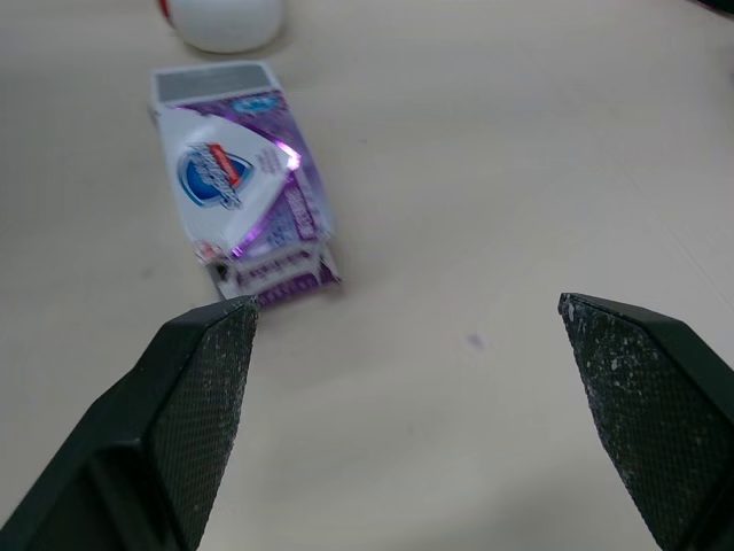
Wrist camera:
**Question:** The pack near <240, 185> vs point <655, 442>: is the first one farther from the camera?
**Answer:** yes

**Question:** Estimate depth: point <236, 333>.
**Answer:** 8.9 cm

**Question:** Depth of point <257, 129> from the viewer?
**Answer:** 19.6 cm

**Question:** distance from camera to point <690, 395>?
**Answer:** 6.3 cm

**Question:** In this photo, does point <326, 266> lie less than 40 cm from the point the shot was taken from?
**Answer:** yes

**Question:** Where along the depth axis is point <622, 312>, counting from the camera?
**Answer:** 8.3 cm

